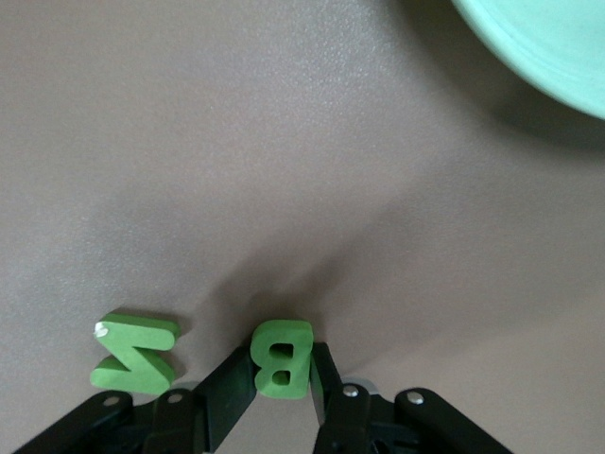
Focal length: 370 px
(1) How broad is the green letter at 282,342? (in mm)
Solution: 22 mm.
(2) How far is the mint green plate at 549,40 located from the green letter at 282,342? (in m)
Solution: 0.145 m.
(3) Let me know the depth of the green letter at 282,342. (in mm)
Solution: 149 mm.
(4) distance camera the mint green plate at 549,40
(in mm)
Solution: 121 mm.
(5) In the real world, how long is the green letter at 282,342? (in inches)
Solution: 1.2 in.
